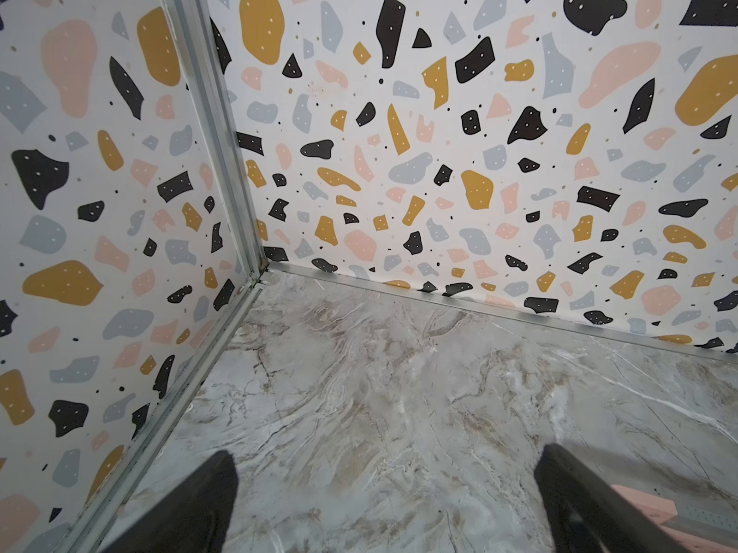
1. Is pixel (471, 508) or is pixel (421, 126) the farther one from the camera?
Pixel (421, 126)
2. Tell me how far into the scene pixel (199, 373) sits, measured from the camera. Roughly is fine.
431 mm
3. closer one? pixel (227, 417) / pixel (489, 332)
Pixel (227, 417)
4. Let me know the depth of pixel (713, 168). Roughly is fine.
355 mm
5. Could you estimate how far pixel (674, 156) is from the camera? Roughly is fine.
356 mm
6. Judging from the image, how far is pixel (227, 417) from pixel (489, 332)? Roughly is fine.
384 mm
